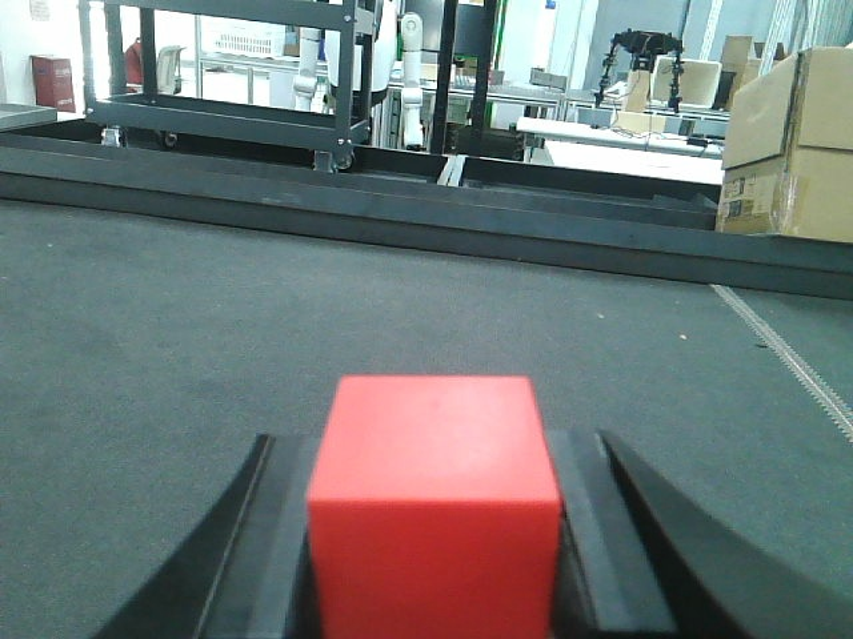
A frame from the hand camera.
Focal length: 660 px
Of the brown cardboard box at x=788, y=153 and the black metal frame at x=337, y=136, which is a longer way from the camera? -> the black metal frame
